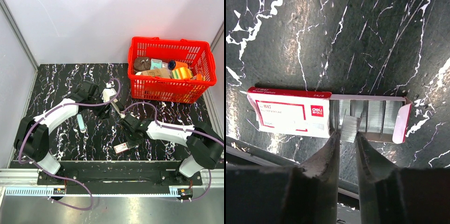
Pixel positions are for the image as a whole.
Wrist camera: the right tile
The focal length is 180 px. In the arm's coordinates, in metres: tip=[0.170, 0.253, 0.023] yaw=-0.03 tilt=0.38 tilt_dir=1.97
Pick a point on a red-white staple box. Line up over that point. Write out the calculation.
Red-white staple box: at (288, 112)
Going straight down, the gripper lands at: (348, 137)
Offset right in the image ≈ -0.050 m
Offset up in the image ≈ 0.019 m
Image right, in the arm's axes = (cos(yaw), sin(yaw)) = (cos(-0.03), sin(-0.03)) = (1.000, -0.030)
Image up, in the arm's axes = (-sin(yaw), cos(yaw)) = (0.030, 1.000)
Move = offset right × image right + offset up × image up = -0.050 × (1.000, -0.030) + 0.019 × (0.030, 1.000) = (-0.049, 0.021) m
New position = tip + move = (0.170, 0.253) + (-0.049, 0.021) = (0.121, 0.274) m
Length of the move = √((-0.049)² + 0.021²) = 0.053 m
Lined up before moving (within 0.02 m)? 0.053 ≥ 0.02, so no
